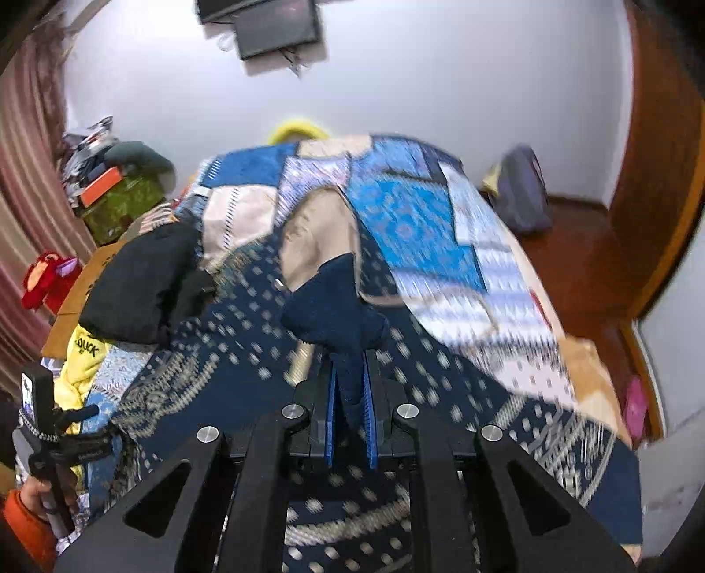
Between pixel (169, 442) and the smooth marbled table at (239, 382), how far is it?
not in the image
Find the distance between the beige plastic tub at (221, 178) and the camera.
not in this picture
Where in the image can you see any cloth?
(247, 353)
